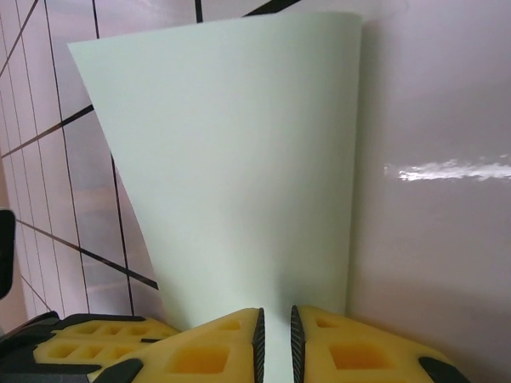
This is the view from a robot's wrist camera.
### The gripper needs to line up with the paper sheet @ x=227, y=117; what side-to-side move does that take?
Left 1.4 cm

### remaining TCP advance to the paper sheet @ x=227, y=117?
2.5 cm

